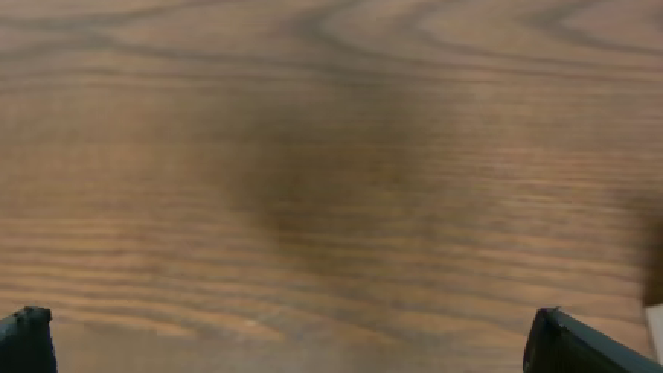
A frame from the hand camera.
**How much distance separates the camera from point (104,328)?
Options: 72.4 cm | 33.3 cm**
33.3 cm

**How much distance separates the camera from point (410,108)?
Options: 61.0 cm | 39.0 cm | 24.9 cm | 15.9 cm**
39.0 cm

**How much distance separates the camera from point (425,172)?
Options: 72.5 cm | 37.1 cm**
37.1 cm

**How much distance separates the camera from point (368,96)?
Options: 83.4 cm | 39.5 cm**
39.5 cm

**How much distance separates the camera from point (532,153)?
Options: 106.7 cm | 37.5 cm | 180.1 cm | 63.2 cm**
37.5 cm

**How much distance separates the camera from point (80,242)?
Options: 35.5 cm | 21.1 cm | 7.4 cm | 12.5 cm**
35.5 cm

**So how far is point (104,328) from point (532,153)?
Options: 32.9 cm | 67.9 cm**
32.9 cm

